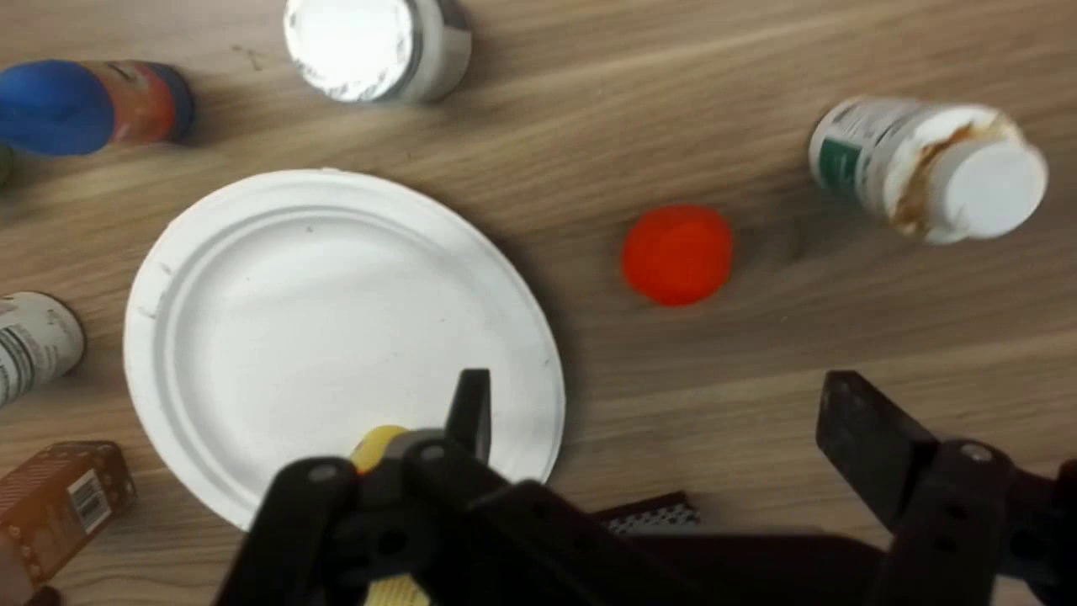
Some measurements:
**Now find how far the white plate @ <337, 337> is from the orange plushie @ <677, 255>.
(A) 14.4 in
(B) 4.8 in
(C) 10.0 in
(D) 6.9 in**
(D) 6.9 in

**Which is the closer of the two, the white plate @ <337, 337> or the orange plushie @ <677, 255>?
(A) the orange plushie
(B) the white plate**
(A) the orange plushie

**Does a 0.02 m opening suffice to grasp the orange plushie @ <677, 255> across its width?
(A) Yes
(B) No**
(B) No

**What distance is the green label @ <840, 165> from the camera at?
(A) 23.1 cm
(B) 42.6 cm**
(A) 23.1 cm

